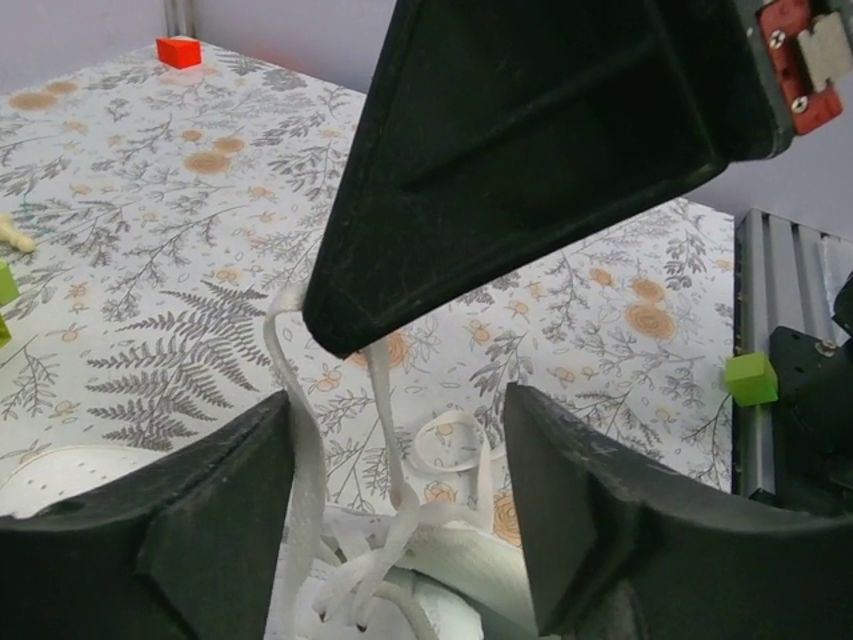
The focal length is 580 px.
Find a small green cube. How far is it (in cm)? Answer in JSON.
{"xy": [752, 379], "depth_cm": 38.5}
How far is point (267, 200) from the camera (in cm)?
49.1
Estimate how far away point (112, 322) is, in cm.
36.4
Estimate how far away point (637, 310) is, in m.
0.45
